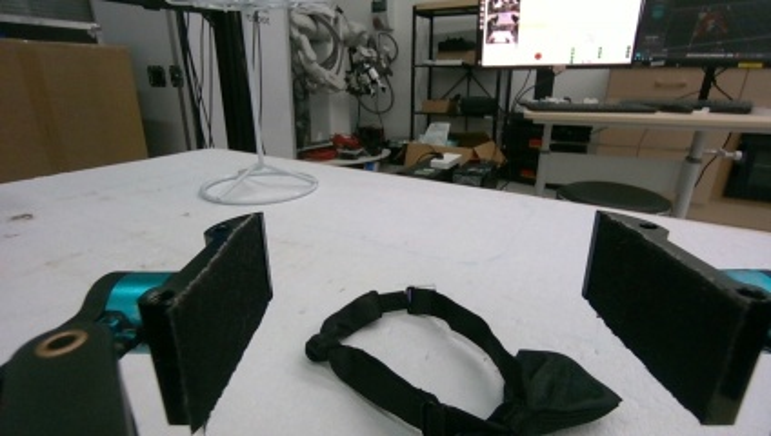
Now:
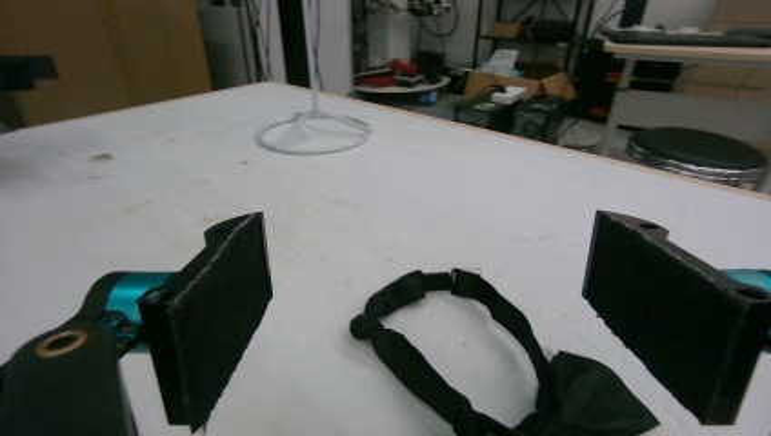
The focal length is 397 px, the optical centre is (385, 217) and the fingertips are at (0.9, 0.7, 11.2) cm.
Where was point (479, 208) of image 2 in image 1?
[428, 239]
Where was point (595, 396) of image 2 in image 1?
[558, 382]
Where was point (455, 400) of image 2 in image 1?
[422, 398]
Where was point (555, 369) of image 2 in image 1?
[519, 362]
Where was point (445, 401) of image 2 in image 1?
[412, 404]
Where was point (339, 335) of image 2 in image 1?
[294, 361]
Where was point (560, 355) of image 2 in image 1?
[521, 353]
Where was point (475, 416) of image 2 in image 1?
[443, 410]
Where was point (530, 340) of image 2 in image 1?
[491, 342]
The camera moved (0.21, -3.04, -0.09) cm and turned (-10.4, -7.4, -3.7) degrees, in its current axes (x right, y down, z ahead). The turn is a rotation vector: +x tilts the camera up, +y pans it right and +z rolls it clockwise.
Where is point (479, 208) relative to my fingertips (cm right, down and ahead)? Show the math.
Match in image 1: (428, 239)
Lens distortion: small
With the camera's turn undone = (428, 239) rotated by (10.4, 7.4, 3.7) degrees = (482, 171)
Shift in y = 171 - 208 = -37 px
Pixels from centre = 171 - 217 = -46 px
Depth = (focal length * move down - pixels from centre * move ahead) / shift = (397 * (-3.04) - (-46) * (-0.09)) / (-37) = (-1206.88 - 4.14) / (-37) = -1211.02 / (-37) = 32.7 cm
Right of the camera = (x - centre x) * depth / focal length = (479 - 385) * 32.7 / 397 = 7.7 cm
Down from the camera = (y - centre y) * depth / focal length = (208 - 217) * 32.7 / 397 = -0.7 cm
Offset = (right, down, depth) - fingertips = (7.7, -0.7, 32.7) - (0.9, 0.7, 11.2) = (6.8, -1.4, 21.5) cm
Between the fingers? no
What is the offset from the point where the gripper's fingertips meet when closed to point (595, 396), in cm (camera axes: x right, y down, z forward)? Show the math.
Match in image 1: (558, 382)
Lens distortion: small
With the camera's turn undone = (558, 382) rotated by (10.4, 7.4, 3.7) degrees = (601, 322)
Shift in y = 322 - 396 = -74 px
Pixels from centre = 322 - 217 = 105 px
Depth = (focal length * move down - pixels from centre * move ahead) / shift = (397 * (-3.04) - 105 * (-0.09)) / (-74) = (-1206.88 - (-9.45)) / (-74) = -1197.43 / (-74) = 16.2 cm
Right of the camera ≈ 8.7 cm
Down from the camera ≈ 7.4 cm
Offset = (right, down, depth) - fingertips = (8.7, 7.4, 16.2) - (0.9, 0.7, 11.2) = (7.8, 6.7, 5.0) cm
Between the fingers? no
